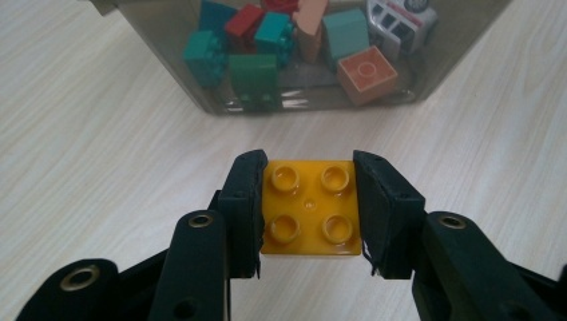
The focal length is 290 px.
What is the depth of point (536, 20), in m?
0.255
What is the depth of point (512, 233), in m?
0.185
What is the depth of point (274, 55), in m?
0.167
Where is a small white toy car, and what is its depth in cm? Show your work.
Position in the image: (403, 19)
Opposite edges: (369, 30), (431, 30)
Apparent span = 431 - 369 = 62 px
True span: about 3.3 cm
Distance from the camera = focal length * true span / apparent span = 290 * 3.3 / 62 = 15.4 cm
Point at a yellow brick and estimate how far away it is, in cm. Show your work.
Position in the image: (309, 203)
Opposite edges: (310, 161), (310, 253)
Apparent span = 253 - 161 = 92 px
True span: about 3.3 cm
Distance from the camera = focal length * true span / apparent span = 290 * 3.3 / 92 = 10.4 cm
